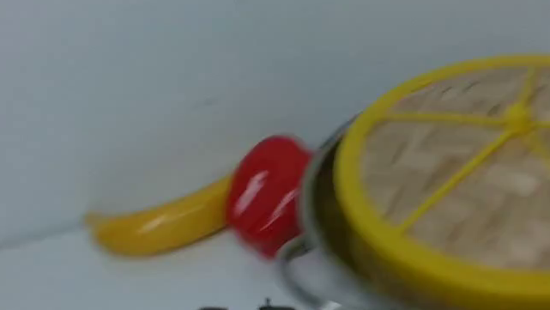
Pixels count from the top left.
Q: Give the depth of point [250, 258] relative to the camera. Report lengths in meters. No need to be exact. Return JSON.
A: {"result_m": 0.57}
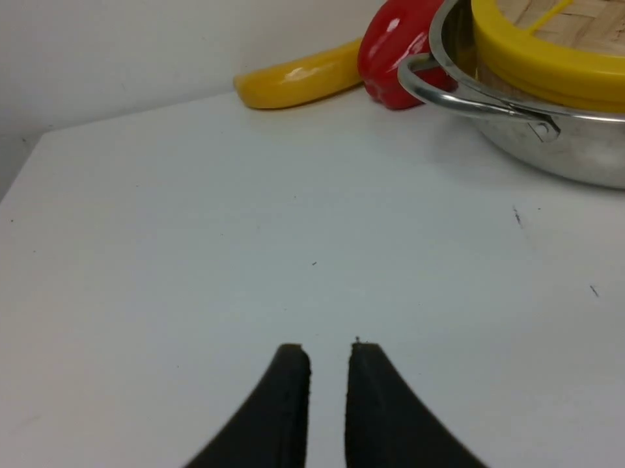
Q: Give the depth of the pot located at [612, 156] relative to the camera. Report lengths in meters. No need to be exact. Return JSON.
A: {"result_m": 0.31}
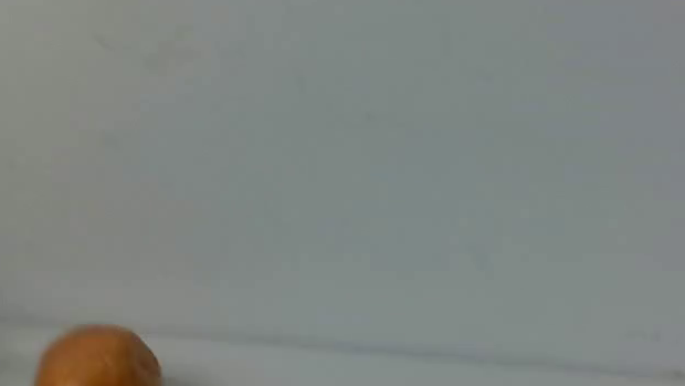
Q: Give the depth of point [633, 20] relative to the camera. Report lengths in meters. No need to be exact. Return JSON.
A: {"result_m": 0.53}
